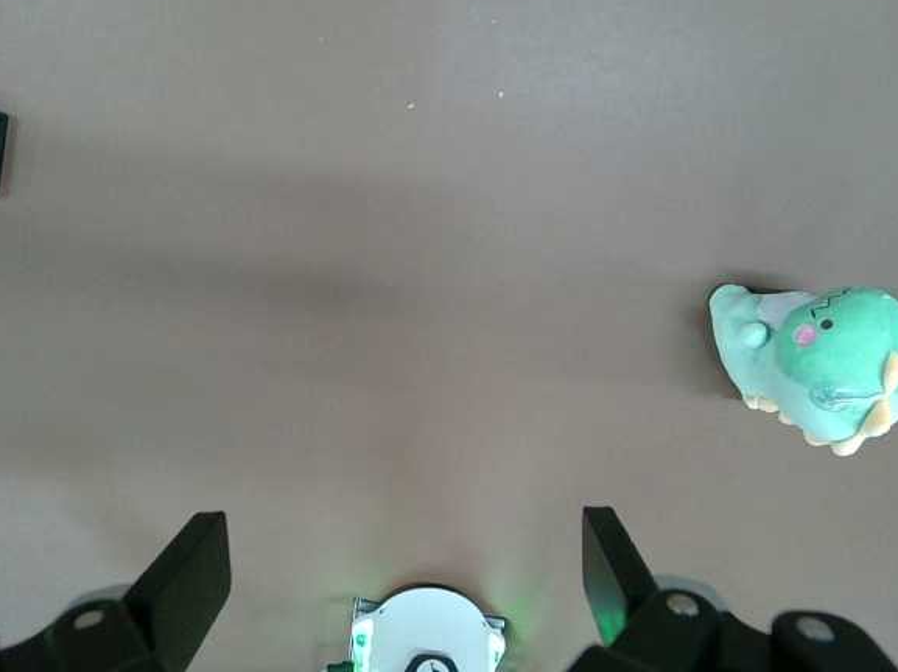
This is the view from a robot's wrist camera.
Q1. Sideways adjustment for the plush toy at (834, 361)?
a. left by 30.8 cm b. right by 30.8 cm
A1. b.

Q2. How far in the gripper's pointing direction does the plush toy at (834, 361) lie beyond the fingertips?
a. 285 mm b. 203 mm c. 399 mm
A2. a.

